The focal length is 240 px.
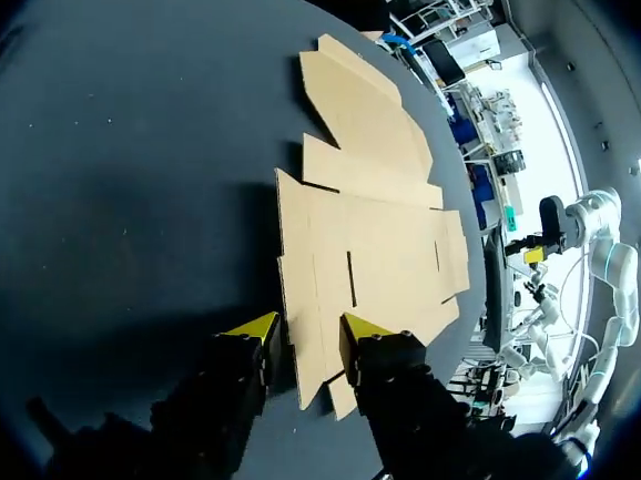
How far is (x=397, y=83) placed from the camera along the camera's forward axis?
1.185 ft

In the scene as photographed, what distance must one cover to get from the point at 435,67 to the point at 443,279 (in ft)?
5.097

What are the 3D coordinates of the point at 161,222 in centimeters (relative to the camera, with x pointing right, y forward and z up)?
(-7.9, 9.7, 0.8)

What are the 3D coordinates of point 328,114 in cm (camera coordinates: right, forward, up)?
(0.8, 19.0, 11.3)

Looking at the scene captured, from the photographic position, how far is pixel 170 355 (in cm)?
8.9

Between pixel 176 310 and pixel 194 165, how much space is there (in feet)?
0.258

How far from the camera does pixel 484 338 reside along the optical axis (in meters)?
1.125

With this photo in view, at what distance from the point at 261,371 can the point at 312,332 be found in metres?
0.066

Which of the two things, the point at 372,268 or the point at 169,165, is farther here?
the point at 372,268

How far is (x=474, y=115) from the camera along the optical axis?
10.053 ft

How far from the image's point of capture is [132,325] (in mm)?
79

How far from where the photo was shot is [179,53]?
0.104m

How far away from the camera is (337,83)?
0.209m

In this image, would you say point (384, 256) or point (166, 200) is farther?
point (384, 256)

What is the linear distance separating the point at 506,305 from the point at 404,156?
1606 mm

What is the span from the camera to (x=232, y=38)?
0.441 feet

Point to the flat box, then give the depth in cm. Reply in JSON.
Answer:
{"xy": [370, 246], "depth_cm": 19.3}
